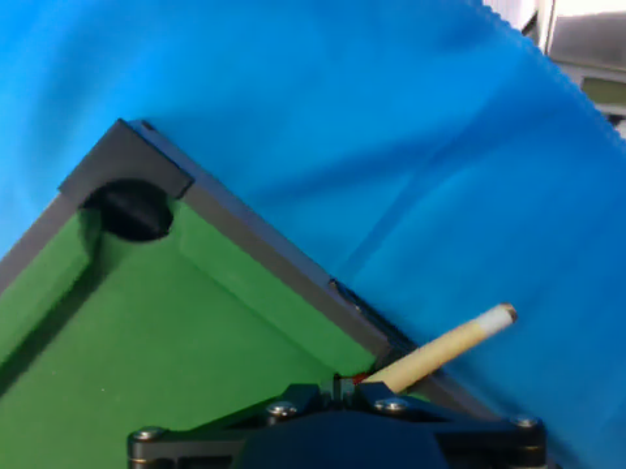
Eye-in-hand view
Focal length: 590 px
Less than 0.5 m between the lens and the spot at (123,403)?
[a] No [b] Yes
b
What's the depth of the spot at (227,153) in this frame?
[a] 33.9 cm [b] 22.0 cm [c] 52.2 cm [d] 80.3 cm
a
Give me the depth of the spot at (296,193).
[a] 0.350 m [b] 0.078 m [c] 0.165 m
a
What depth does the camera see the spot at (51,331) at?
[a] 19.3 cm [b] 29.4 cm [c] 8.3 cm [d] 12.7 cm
b
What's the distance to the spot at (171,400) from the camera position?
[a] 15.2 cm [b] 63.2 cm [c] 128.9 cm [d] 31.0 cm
d
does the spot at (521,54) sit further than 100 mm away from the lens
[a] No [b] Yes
b
